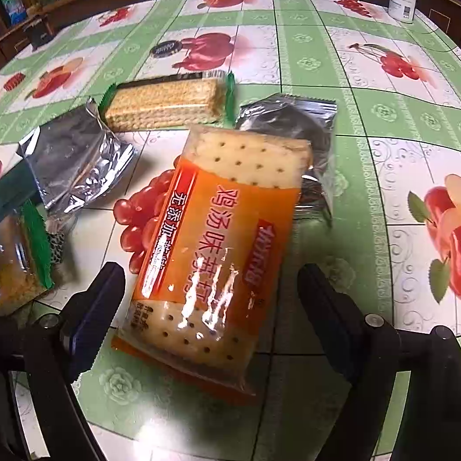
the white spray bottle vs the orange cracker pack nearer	The orange cracker pack
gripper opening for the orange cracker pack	2 in
